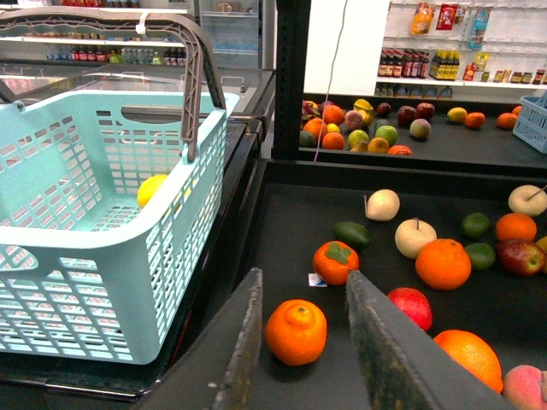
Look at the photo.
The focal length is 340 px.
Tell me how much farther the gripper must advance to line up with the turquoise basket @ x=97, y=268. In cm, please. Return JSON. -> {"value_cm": 10.5}
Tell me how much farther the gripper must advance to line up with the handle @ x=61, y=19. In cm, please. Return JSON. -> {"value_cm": 28.3}
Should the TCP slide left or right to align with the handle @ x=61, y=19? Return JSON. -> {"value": "left"}
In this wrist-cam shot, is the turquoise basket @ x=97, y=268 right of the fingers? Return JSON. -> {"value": false}
